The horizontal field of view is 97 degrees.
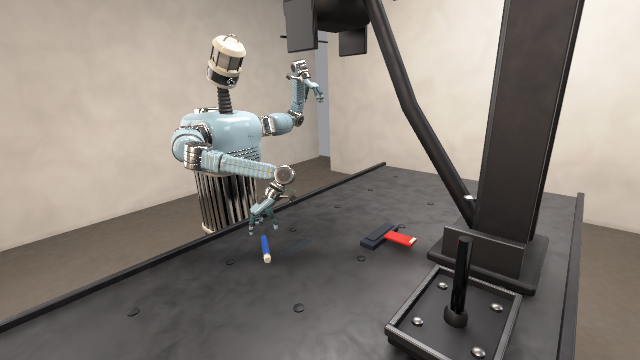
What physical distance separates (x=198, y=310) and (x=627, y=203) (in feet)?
11.833

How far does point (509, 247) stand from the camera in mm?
744

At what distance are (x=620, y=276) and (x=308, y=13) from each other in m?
2.749

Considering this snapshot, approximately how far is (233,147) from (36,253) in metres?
2.737

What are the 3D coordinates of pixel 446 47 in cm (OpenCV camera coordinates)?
(143.2, -150.0, 324.1)

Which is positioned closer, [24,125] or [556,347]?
[556,347]

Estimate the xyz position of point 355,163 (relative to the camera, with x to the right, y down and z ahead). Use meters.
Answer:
(0.561, -0.261, 4.523)

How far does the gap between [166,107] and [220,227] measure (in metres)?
2.779

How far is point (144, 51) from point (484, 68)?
149.52 inches

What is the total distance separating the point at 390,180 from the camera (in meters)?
1.654

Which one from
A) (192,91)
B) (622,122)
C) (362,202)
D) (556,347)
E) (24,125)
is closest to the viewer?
(556,347)

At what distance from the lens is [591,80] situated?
2.539 metres

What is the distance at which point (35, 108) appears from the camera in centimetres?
273.0

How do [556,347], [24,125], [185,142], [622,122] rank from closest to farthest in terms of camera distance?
1. [556,347]
2. [185,142]
3. [622,122]
4. [24,125]

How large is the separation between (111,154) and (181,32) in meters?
1.701

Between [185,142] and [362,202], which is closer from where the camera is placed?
[185,142]

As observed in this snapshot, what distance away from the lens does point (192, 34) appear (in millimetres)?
3658

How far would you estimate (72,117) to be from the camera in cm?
294.0

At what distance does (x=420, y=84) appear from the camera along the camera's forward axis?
353.8cm

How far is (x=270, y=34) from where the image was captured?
14.825ft

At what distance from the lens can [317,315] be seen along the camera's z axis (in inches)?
27.61

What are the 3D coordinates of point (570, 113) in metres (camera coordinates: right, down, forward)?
(2.352, -0.624, 2.688)

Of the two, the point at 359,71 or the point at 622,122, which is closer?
the point at 622,122
